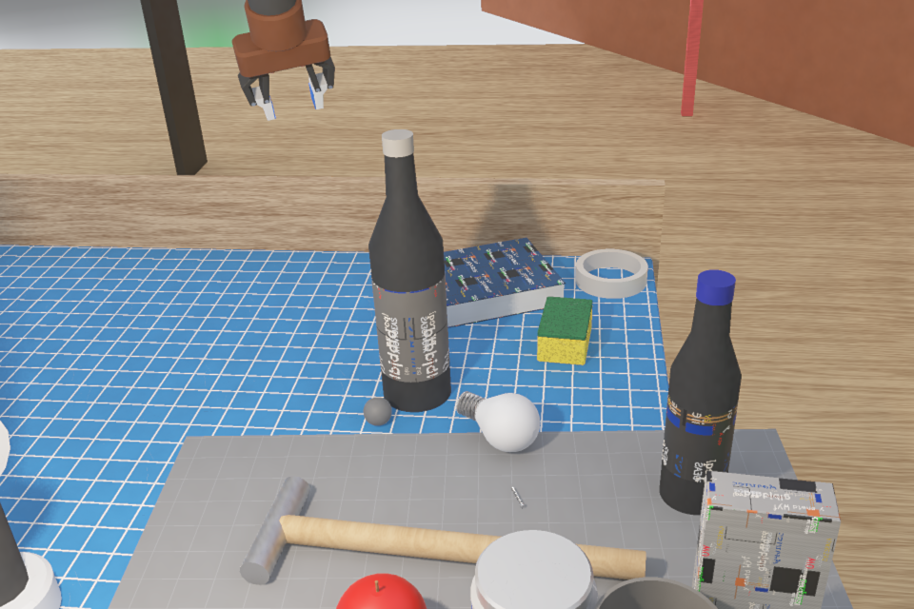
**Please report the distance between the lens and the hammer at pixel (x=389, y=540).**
The camera is 0.795 metres from the hammer at pixel (x=389, y=540).

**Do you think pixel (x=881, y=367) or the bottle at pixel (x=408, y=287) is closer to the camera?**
The bottle at pixel (x=408, y=287).

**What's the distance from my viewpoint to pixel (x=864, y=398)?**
2.186 metres, roughly.

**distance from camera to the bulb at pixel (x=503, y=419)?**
0.891 metres from the camera.

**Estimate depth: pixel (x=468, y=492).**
Looks like 0.875 metres.

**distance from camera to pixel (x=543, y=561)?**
Pixel (x=543, y=561) sits about 0.632 metres away.

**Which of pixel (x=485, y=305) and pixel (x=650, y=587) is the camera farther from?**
Looks like pixel (x=485, y=305).

